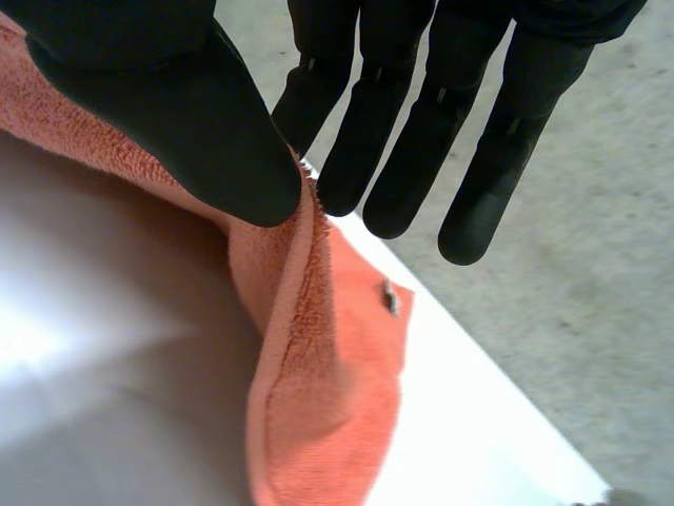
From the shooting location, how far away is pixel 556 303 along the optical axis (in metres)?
0.567

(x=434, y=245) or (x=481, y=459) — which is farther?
(x=434, y=245)

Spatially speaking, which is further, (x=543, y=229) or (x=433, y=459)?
(x=543, y=229)

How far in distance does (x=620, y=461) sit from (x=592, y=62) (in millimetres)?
525

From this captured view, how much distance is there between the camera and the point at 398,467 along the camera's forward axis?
25.8cm

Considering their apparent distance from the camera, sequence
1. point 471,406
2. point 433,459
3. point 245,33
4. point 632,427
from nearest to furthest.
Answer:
1. point 433,459
2. point 471,406
3. point 632,427
4. point 245,33

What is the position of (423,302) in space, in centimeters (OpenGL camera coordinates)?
(12.6, -7.3, -57.7)

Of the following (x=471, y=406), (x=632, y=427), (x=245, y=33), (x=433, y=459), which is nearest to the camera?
(x=433, y=459)

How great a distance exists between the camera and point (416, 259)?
643mm

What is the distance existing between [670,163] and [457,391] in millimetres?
393

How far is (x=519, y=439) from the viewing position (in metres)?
0.441

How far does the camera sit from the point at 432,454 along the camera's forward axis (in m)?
0.296

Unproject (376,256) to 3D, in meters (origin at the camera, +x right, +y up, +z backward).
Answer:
(0.061, -0.010, -0.592)

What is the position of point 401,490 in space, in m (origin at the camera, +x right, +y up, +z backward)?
(0.040, -0.142, -0.243)

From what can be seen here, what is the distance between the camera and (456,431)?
0.347 meters

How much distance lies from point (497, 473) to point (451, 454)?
0.064 metres

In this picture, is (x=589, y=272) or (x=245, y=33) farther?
(x=245, y=33)

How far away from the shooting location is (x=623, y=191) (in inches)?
20.77

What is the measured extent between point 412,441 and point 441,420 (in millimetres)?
65

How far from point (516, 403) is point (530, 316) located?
121 mm

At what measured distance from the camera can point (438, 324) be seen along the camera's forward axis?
54.7cm

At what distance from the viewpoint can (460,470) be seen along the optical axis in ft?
1.005

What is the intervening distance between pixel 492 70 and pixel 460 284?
0.310 metres
